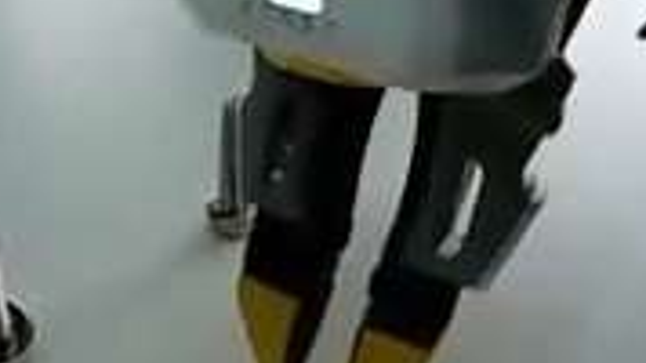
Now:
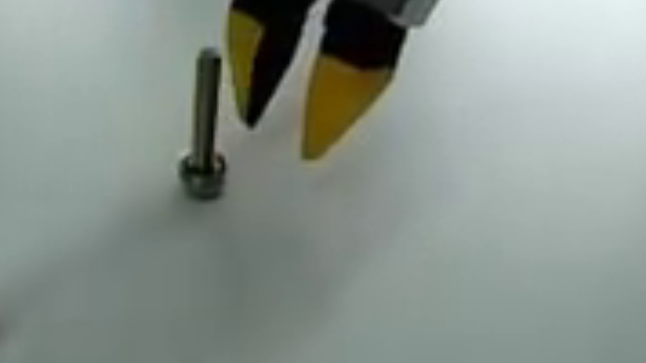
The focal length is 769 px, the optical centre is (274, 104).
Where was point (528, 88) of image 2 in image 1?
hidden
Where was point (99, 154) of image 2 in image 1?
[135, 198]
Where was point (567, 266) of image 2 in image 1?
[586, 306]
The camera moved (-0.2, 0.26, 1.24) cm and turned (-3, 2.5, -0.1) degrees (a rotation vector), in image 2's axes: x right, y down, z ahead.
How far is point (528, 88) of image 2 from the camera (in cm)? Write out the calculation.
Same point in image 1: hidden, so can't triangulate
Depth ~ 41.7 cm
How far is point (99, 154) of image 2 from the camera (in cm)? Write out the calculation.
Same point in image 1: (135, 198)
Lens distortion: small
Without the rotation = (135, 198) rotated by (3, -2.5, 0.1) degrees = (101, 158)
Parallax in y = 158 - 154 = 4 px, too small to triangulate
Depth ~ 31.9 cm
